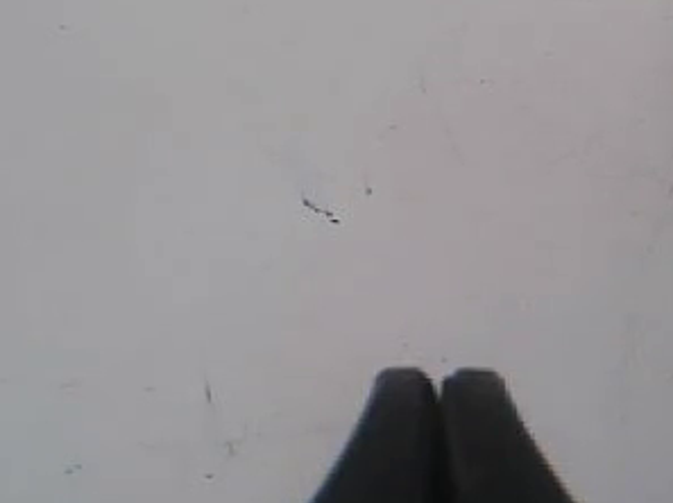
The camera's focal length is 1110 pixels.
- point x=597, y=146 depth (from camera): 26.1 centimeters
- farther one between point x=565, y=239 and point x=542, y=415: point x=565, y=239
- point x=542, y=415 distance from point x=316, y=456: 4.2 centimeters
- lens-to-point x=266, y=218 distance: 24.3 centimeters
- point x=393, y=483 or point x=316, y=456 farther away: point x=316, y=456
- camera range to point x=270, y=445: 20.3 centimeters
